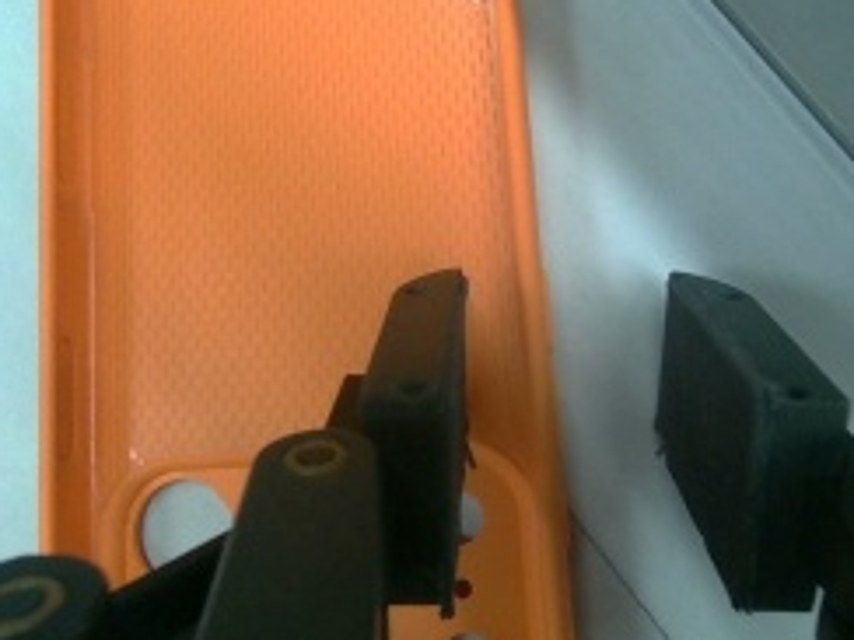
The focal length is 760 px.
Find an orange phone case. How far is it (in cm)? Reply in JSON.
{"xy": [281, 124], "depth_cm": 12.1}
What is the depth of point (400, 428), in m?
0.071
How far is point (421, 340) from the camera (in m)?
0.082
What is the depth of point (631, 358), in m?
0.114
